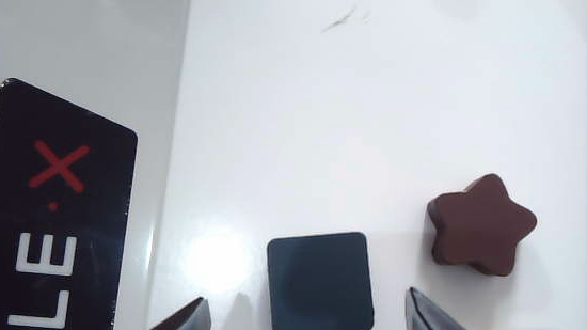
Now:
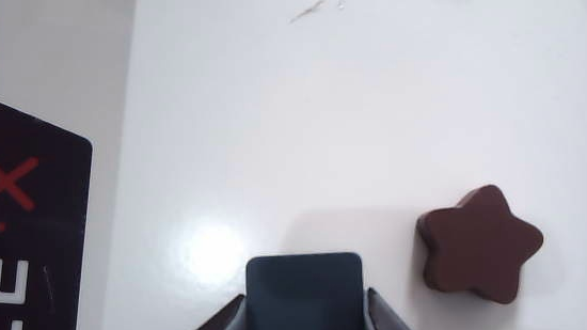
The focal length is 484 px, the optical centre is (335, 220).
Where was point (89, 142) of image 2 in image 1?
[134, 133]
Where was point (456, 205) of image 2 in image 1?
[463, 190]
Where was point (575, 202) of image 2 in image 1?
[565, 192]
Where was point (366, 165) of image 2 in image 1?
[385, 155]
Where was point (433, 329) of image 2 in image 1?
[440, 299]
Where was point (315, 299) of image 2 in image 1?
[340, 265]
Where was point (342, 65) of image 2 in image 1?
[365, 69]
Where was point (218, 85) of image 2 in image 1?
[258, 84]
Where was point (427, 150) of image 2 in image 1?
[438, 143]
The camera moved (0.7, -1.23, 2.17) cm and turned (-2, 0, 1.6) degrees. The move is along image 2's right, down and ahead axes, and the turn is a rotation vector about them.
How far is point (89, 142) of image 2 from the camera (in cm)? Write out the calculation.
In image 1: (134, 133)
Lens distortion: small
Corrected for the turn = (134, 133) rotated by (2, 0, -1.6) degrees = (130, 121)
Shift in x = 130 − 89 = 41 px
Pixels from centre = 130 − 335 = -205 px
Depth = (focal length × move right − pixels from centre × move ahead) / shift = (484 × 0.7 − (-205) × 2.17) / 41 = (338.8 − (-444.85)) / 41 = 783.65 / 41 = 19.1 cm
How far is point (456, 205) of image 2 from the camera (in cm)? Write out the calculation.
In image 1: (463, 190)
Lens distortion: small
Corrected for the turn = (463, 190) rotated by (2, 0, -1.6) degrees = (462, 169)
Shift in y = 169 − 205 = -36 px
Pixels from centre = 169 − 220 = -51 px
Depth = (focal length × move down − pixels from centre × move ahead) / shift = (484 × (-1.23) − (-51) × 2.17) / (-36) = (-595.32 − (-110.67)) / (-36) = -484.65 / (-36) = 13.5 cm
